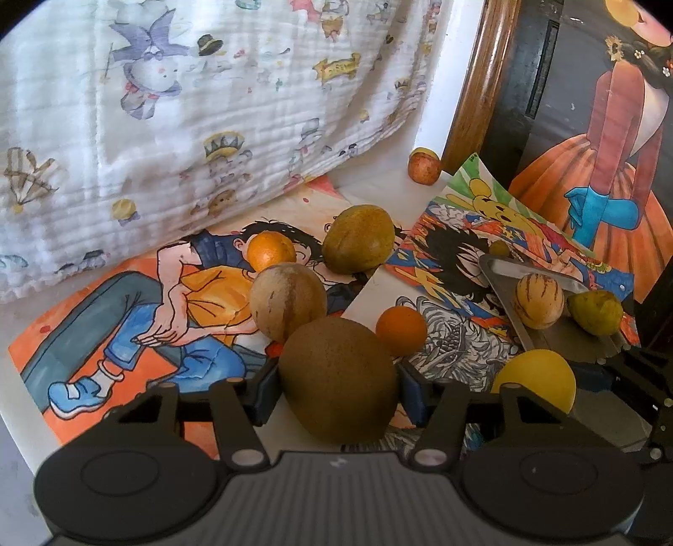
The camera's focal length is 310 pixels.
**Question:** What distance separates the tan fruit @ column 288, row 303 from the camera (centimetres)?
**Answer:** 16.8 centimetres

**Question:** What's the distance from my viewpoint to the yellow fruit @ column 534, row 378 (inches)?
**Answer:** 5.6 inches

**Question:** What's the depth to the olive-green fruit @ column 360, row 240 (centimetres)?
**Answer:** 24.2 centimetres

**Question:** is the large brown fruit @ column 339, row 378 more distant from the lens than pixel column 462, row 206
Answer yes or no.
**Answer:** no

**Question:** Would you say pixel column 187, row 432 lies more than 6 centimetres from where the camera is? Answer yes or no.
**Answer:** yes

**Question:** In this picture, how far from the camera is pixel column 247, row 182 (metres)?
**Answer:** 0.230 metres

